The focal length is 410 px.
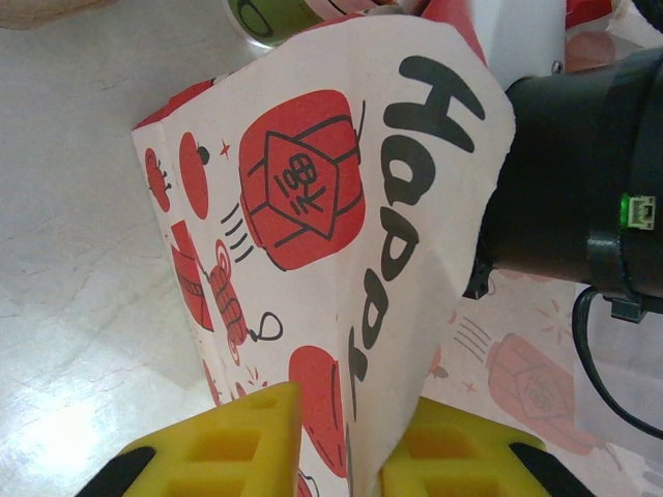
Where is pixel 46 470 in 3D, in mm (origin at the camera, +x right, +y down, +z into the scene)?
(-177, 140, 255)

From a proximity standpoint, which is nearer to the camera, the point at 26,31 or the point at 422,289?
the point at 422,289

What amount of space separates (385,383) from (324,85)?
0.068 m

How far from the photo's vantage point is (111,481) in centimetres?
5.5

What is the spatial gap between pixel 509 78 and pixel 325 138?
2.17 inches

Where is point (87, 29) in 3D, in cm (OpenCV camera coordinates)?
(-13.4, -12.4, 22.6)

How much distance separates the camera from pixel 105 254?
0.253m

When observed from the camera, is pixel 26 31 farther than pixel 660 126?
Yes

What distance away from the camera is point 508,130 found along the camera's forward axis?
65 millimetres

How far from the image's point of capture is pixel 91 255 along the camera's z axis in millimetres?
249

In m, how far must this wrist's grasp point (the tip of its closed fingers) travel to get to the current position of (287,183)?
0.060

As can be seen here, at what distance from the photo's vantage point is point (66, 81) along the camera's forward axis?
225 millimetres

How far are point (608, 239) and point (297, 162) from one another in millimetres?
75

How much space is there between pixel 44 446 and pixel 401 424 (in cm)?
27.8

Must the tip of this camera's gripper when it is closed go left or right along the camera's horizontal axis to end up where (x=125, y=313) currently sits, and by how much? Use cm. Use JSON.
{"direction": "left", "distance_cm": 13.2}

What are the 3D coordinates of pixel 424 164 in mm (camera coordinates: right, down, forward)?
(17, -15, 69)

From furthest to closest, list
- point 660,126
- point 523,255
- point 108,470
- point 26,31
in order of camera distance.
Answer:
1. point 26,31
2. point 523,255
3. point 660,126
4. point 108,470

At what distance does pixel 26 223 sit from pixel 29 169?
3.0 centimetres

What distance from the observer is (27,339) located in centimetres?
23.7

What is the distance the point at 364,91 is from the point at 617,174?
55 millimetres

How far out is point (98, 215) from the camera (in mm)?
247

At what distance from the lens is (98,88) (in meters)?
0.235

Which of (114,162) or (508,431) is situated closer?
(508,431)

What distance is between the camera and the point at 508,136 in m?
0.065

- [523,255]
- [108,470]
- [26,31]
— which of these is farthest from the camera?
[26,31]

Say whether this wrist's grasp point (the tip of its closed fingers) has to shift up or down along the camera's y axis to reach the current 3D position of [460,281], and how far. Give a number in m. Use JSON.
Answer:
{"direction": "up", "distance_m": 0.030}

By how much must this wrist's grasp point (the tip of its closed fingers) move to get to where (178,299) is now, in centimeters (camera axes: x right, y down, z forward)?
(-10.4, 0.0, 19.3)
